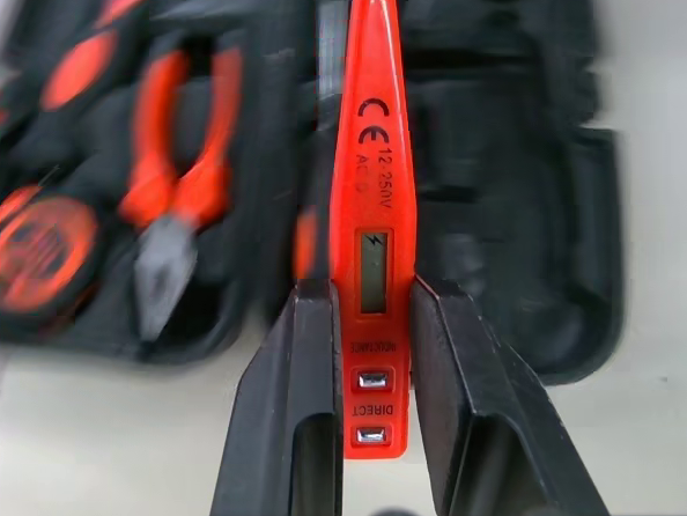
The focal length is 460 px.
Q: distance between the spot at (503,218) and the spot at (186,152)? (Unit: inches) The distance is about 5.7 in.
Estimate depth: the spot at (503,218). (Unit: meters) It's roughly 0.201 m from the lens.
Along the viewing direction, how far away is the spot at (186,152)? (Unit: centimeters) Depth: 20.8 cm.
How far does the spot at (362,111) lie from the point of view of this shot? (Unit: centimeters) Somewhere near 8.6 cm.
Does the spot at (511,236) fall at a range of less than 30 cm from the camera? yep
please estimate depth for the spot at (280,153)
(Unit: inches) Around 7.7 in.
